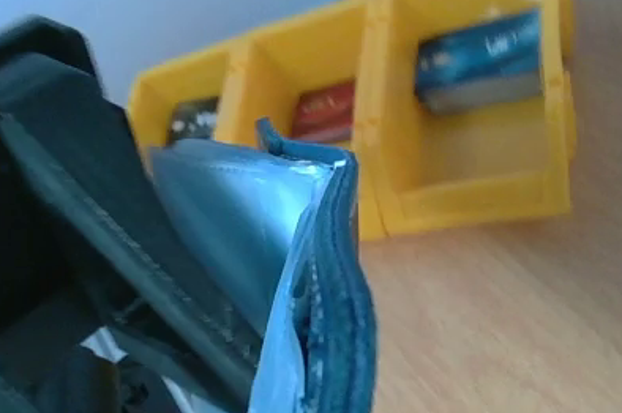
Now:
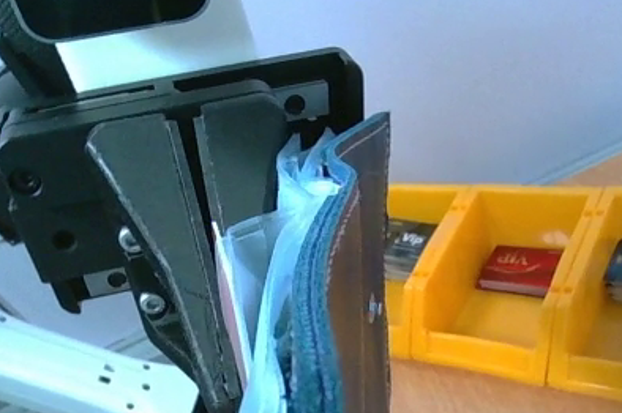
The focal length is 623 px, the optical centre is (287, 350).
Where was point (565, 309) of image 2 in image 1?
[377, 144]
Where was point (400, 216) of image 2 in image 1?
[184, 98]
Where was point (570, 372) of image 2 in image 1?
[406, 212]
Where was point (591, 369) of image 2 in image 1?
[424, 202]
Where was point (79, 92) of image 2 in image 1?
out of view
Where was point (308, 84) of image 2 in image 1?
moved
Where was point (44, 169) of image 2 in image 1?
moved
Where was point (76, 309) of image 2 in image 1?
moved
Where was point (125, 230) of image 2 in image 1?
moved
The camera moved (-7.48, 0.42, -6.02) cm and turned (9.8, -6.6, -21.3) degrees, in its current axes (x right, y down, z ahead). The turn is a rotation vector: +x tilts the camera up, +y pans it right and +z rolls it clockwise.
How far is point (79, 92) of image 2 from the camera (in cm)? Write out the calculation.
In image 1: out of view, so can't triangulate
Depth ≈ 16.3 cm
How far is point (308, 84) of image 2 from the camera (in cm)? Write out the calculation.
In image 1: it moved, so can't triangulate
Depth ≈ 16.5 cm
